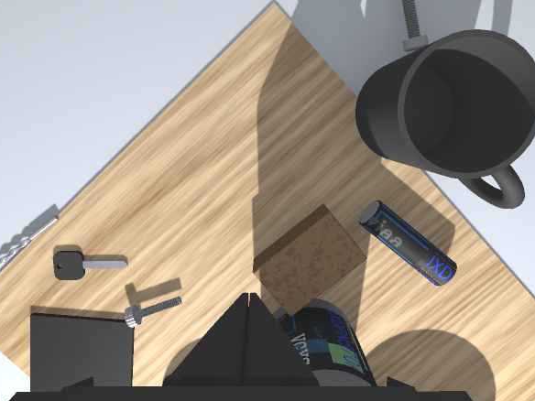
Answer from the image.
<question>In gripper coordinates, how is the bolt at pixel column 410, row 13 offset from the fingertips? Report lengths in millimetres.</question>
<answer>99 millimeters right / 141 millimeters up / 120 millimeters forward.</answer>
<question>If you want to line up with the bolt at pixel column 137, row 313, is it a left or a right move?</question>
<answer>Left.</answer>
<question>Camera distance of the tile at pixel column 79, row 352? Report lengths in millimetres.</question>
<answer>~300 millimeters.</answer>
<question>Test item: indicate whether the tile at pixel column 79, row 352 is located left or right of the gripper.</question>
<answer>Left.</answer>
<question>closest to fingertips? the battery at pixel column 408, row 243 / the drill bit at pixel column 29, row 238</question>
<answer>The battery.</answer>
